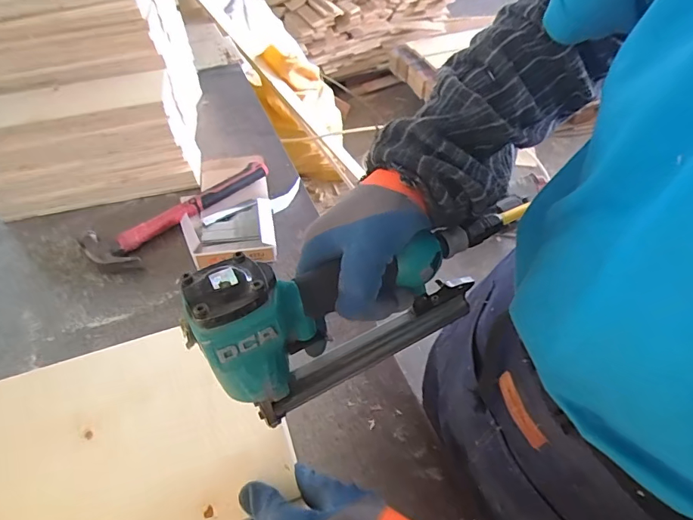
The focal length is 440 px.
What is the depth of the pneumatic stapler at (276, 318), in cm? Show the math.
Edges: (257, 407), (473, 279)
Physical span parallel to the image plane ≈ 20.0 cm
Apparent span = √((473 - 257)² + (407 - 279)²) = 251 px
Depth = focal length · physical span / apparent span = 440 · 20.0 / 251 = 35.1 cm
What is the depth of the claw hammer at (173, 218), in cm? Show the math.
Edges: (84, 253), (267, 173)
Physical span parallel to the image plane ≈ 34.4 cm
Apparent span = √((267 - 84)² + (253 - 173)²) = 200 px
Depth = focal length · physical span / apparent span = 440 · 34.4 / 200 = 75.7 cm
